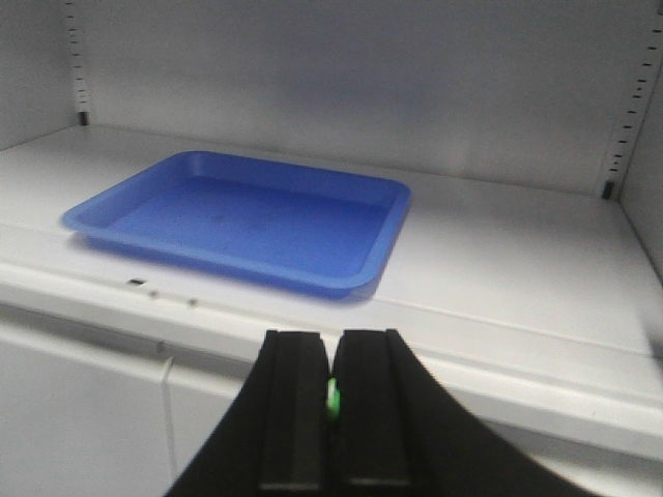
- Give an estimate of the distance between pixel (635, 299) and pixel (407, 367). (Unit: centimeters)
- 47.9 centimeters
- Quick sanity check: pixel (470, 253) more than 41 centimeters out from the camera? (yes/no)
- yes
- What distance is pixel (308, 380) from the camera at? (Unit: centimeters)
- 9.7 centimeters
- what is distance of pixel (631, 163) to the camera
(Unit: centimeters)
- 68.6 centimeters
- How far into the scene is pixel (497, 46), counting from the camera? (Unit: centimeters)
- 68.5 centimeters
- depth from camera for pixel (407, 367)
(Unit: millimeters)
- 100 millimeters
